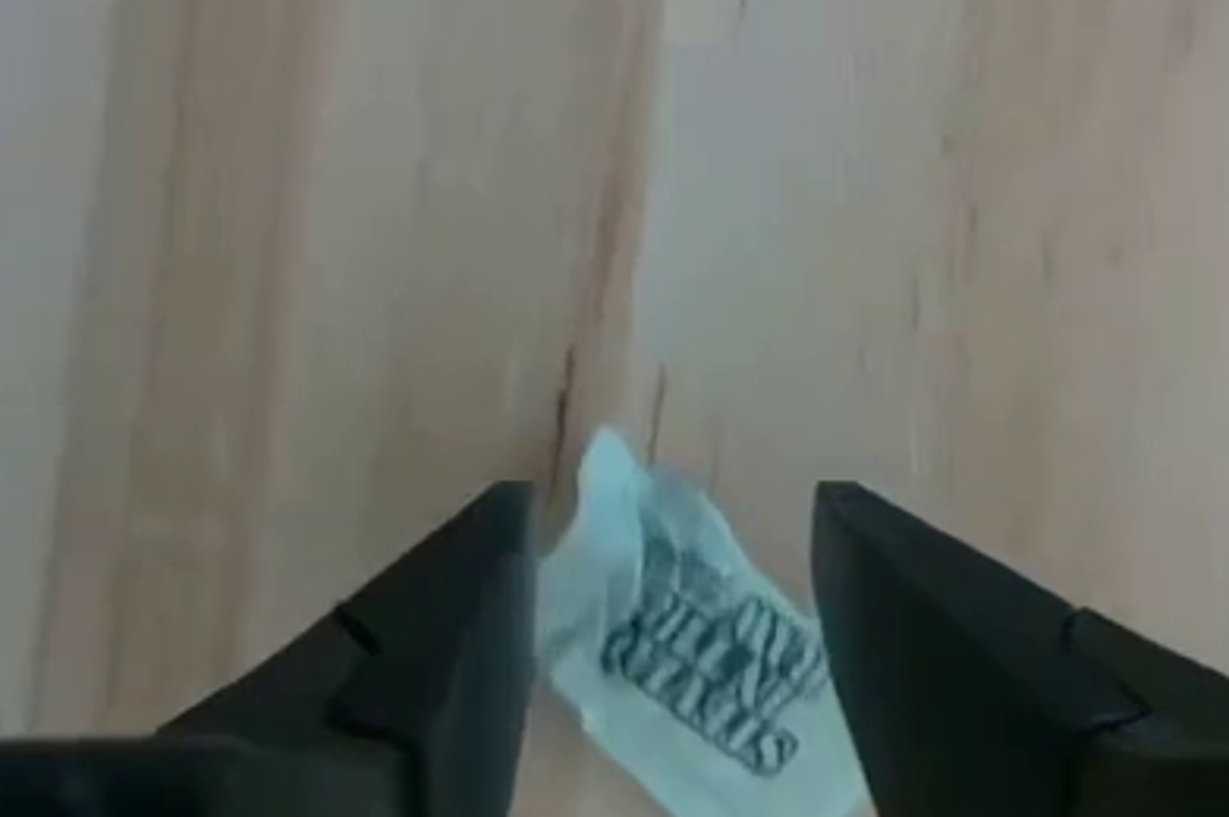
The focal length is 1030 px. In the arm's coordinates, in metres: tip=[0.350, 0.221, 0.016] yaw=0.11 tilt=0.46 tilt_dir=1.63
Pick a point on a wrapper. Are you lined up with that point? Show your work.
Wrapper: pixel (696, 652)
Where the gripper would land: (682, 529)
Gap right in the image ≈ 0.002 m
Gap up in the image ≈ -0.014 m
Image right, in the arm's axes = (cos(yaw), sin(yaw)) = (cos(0.11), sin(0.11)) = (0.994, 0.110)
Image up, in the arm's axes = (-sin(yaw), cos(yaw)) = (-0.110, 0.994)
Move = gap right × image right + gap up × image up = 0.002 × (0.994, 0.110) + (-0.014) × (-0.110, 0.994) = (0.004, -0.014) m
Goal = tip + move = (0.350, 0.221) + (0.004, -0.014) = (0.354, 0.207) m
Distance to move = √(0.004² + (-0.014)²) = 0.015 m
Lined up (within 0.02 m)? 0.015 < 0.02, so yes
